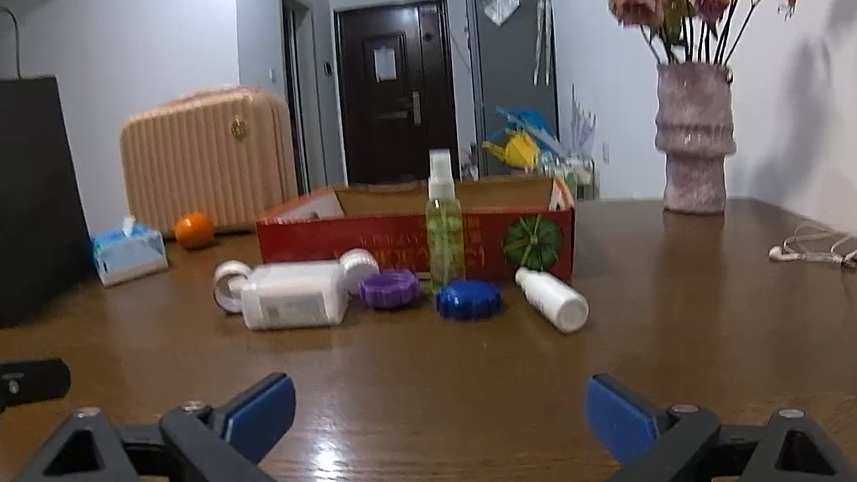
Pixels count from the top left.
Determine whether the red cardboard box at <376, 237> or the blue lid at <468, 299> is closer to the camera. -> blue lid
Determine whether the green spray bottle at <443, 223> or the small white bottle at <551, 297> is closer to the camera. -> small white bottle
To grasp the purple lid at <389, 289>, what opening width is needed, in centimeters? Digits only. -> 5.6
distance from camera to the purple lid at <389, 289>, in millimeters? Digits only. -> 423
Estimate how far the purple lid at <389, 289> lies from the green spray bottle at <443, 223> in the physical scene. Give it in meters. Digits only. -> 0.075
